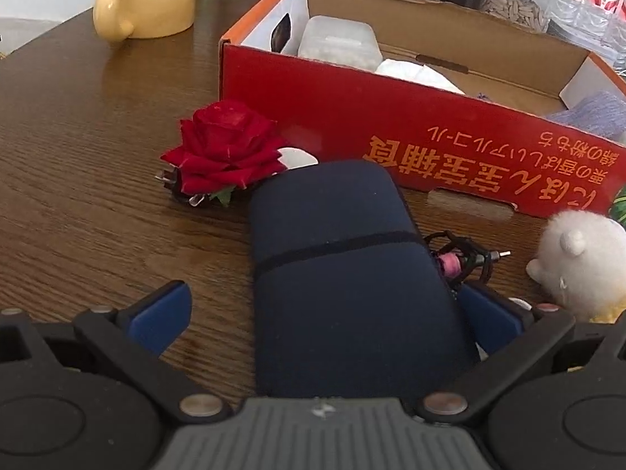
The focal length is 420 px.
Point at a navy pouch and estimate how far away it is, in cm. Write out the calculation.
Pixel: (344, 272)
Opposite edges: (252, 284), (444, 276)
Apparent span = √((444 - 252)² + (284 - 276)²) = 192 px
Physical span ≈ 7.0 cm
Depth = focal length · physical span / apparent span = 420 · 7.0 / 192 = 15.3 cm
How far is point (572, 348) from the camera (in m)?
0.078
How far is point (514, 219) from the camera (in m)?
0.242
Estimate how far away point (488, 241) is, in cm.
22.4
